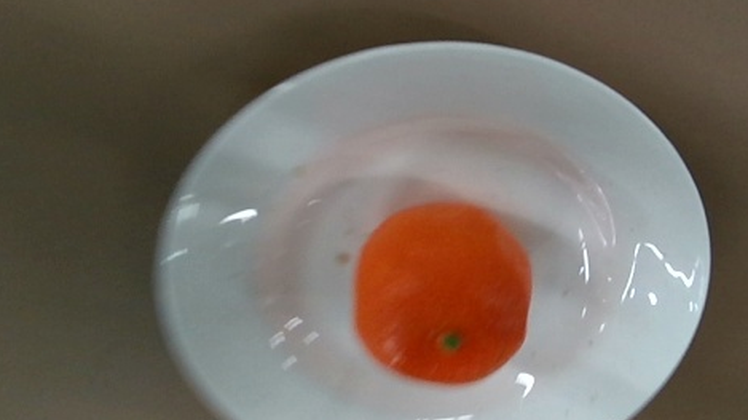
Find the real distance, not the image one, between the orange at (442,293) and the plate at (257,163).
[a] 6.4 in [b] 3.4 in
b

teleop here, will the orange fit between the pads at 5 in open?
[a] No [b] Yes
b

